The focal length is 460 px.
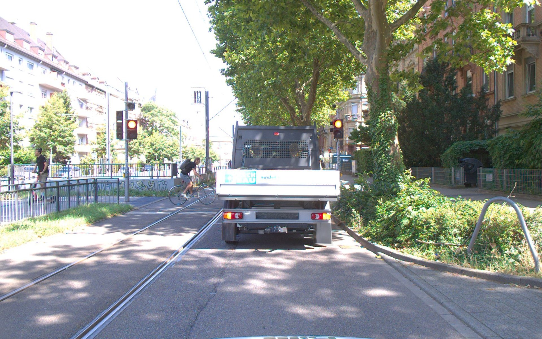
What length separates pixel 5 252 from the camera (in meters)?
7.77

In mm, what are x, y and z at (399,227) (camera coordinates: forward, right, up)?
(7941, 2169, -1015)

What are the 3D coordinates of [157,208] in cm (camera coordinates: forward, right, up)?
(1558, -403, -138)

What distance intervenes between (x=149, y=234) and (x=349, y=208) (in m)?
5.40

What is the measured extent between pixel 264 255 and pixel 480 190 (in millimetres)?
15157

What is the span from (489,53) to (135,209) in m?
11.9

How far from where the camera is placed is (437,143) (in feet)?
90.2

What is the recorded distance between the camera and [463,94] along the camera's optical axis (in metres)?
27.1

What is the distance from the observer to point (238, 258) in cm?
740

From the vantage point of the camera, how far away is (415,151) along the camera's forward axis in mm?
27943

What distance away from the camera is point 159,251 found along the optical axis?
7.97 m

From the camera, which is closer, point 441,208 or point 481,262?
point 481,262

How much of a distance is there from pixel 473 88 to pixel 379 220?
2819 cm

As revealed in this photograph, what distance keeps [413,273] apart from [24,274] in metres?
5.42

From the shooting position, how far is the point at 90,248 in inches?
329

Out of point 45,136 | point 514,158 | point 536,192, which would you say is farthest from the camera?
point 45,136

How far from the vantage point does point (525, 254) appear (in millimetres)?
6227

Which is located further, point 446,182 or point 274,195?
point 446,182

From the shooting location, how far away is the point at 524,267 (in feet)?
19.9

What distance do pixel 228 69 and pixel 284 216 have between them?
24.5 m

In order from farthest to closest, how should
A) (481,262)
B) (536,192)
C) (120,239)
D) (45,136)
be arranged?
(45,136), (536,192), (120,239), (481,262)

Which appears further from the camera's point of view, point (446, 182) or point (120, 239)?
point (446, 182)

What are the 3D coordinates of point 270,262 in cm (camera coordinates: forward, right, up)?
(739, -9, -147)
